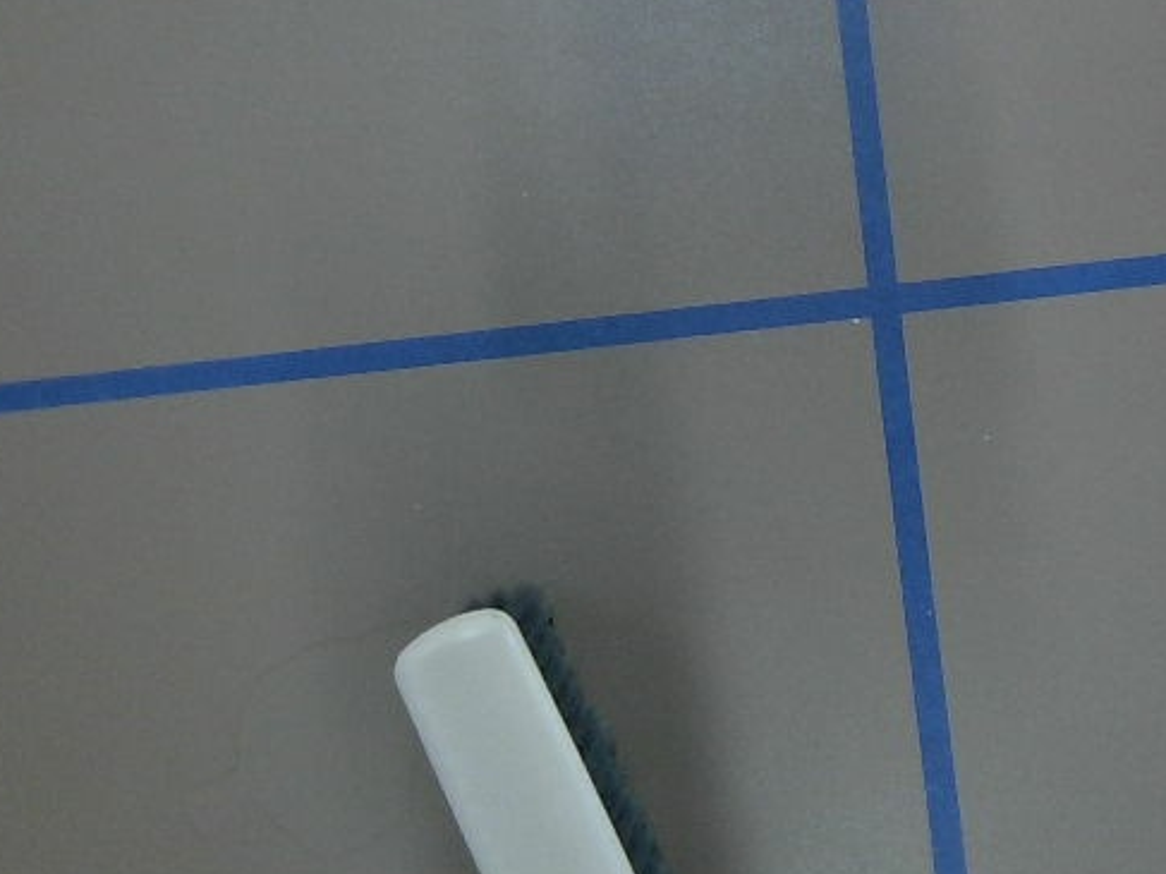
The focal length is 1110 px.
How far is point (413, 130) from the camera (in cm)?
37.4
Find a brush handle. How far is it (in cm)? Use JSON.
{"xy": [556, 872], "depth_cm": 30.6}
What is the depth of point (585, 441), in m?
0.36
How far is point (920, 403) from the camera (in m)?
0.36
